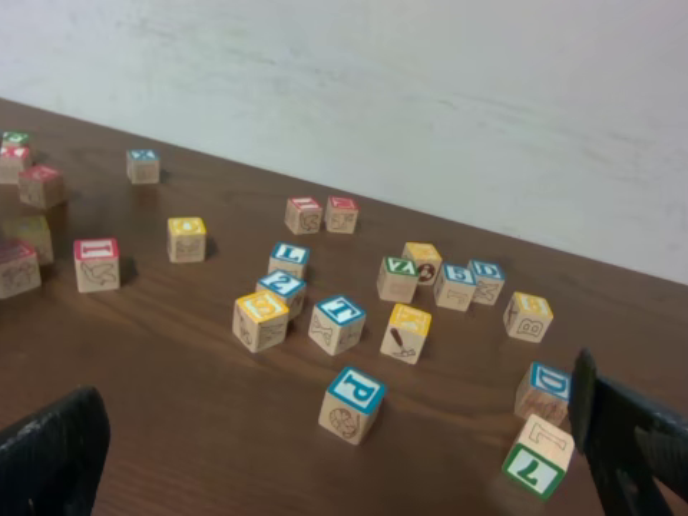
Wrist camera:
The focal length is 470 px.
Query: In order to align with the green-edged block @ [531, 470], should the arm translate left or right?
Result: right
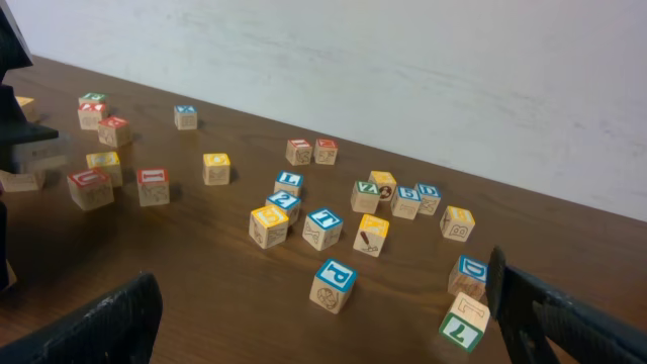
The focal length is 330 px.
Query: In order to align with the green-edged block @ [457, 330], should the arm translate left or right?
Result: right
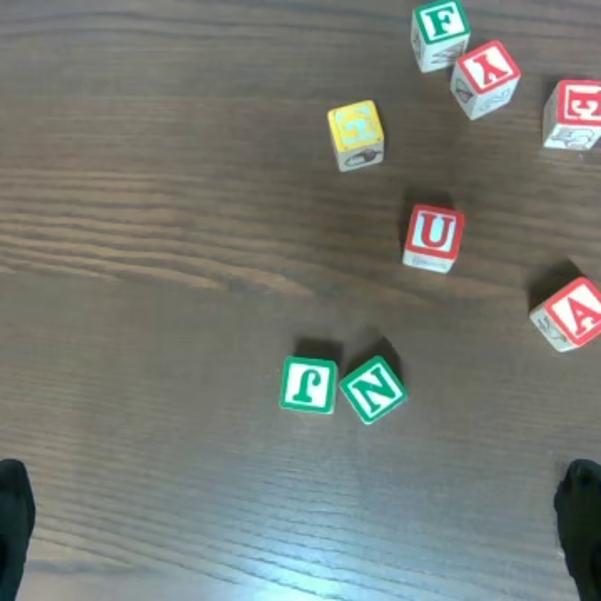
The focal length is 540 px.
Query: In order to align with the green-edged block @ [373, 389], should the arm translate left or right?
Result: right
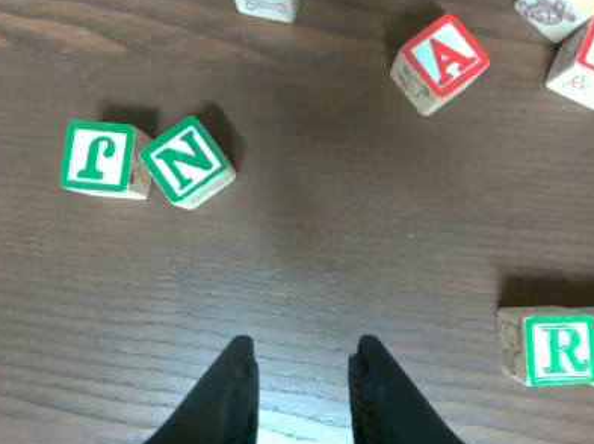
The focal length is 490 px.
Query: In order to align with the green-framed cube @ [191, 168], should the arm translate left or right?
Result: left
